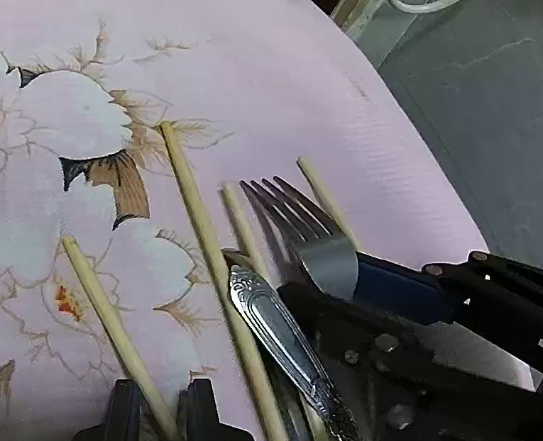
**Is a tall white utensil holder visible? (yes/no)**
no

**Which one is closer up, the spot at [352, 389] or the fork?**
the spot at [352, 389]

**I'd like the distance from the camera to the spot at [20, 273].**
4.3 inches

